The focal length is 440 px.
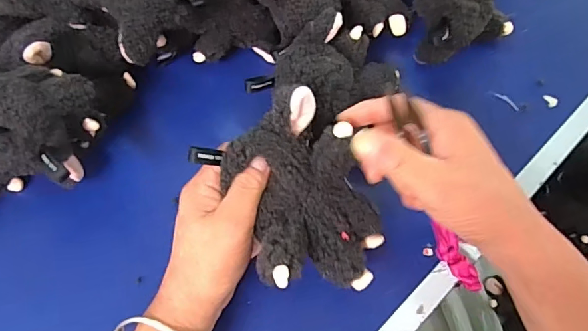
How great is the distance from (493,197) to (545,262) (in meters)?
0.054

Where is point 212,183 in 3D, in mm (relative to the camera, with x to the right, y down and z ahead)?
(-59, 13, 318)

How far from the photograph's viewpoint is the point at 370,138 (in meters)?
0.274

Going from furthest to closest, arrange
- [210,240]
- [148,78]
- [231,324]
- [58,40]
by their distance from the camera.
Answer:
[148,78], [58,40], [231,324], [210,240]

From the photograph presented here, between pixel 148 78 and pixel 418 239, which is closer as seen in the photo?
pixel 418 239

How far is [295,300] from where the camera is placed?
34.4 centimetres

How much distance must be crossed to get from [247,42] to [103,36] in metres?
0.142

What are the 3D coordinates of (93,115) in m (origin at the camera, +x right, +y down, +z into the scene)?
(-0.176, -0.044, 0.388)

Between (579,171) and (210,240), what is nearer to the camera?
(210,240)

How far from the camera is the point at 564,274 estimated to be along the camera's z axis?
0.893ft

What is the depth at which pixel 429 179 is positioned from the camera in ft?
0.882

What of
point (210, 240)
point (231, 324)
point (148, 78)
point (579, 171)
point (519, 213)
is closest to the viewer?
point (519, 213)

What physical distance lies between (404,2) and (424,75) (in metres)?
0.079

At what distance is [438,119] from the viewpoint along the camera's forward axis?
0.292 m

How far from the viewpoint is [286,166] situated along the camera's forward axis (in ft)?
1.011

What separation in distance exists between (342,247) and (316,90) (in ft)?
0.441

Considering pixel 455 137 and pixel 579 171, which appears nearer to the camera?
pixel 455 137

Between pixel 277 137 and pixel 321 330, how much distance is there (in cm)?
15.0

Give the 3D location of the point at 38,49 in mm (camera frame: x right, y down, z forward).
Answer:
(-222, -101, 385)

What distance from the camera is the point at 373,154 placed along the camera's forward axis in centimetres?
27.5

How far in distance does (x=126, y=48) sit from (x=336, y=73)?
0.618 ft

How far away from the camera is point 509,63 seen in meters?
0.449

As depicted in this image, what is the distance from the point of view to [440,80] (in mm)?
451
